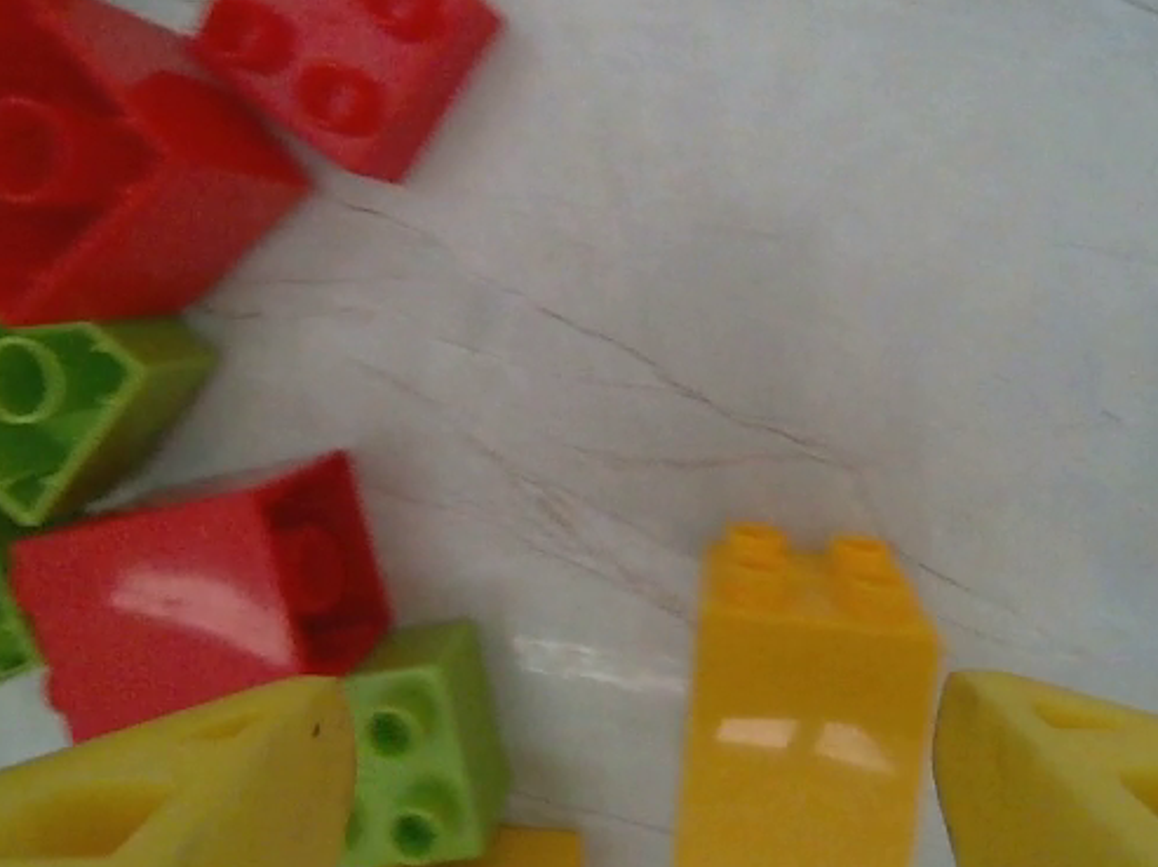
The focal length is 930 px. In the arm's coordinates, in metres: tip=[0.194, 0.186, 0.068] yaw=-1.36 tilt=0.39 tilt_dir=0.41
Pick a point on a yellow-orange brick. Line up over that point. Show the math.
Yellow-orange brick: pixel (802, 713)
Where the gripper would land: (668, 561)
Offset right in the picture ≈ 0.018 m
Offset up in the picture ≈ -0.011 m
Picture right, in the arm's axes = (cos(yaw), sin(yaw)) = (cos(-1.36), sin(-1.36)) = (0.209, -0.978)
Picture up, in the arm's axes = (-sin(yaw), cos(yaw)) = (0.978, 0.209)
Move = offset right × picture right + offset up × picture up = 0.018 × (0.209, -0.978) + (-0.011) × (0.978, 0.209) = (-0.007, -0.020) m
New position = tip + move = (0.194, 0.186) + (-0.007, -0.020) = (0.187, 0.166) m
Length of the move = √((-0.007)² + (-0.020)²) = 0.021 m
Lined up before moving (within 0.02 m)? 0.021 ≥ 0.02, so no
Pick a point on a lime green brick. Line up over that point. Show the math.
Lime green brick: pixel (421, 760)
Where the gripper would land: (668, 561)
Offset right in the picture ≈ -0.037 m
Offset up in the picture ≈ -0.027 m
Picture right, in the arm's axes = (cos(yaw), sin(yaw)) = (cos(-1.36), sin(-1.36)) = (0.209, -0.978)
Picture up, in the arm's axes = (-sin(yaw), cos(yaw)) = (0.978, 0.209)
Move = offset right × picture right + offset up × picture up = -0.037 × (0.209, -0.978) + (-0.027) × (0.978, 0.209) = (-0.034, 0.031) m
New position = tip + move = (0.194, 0.186) + (-0.034, 0.031) = (0.160, 0.217) m
Length of the move = √((-0.034)² + 0.031²) = 0.046 m
Lined up before moving (within 0.02 m)? 0.046 ≥ 0.02, so no
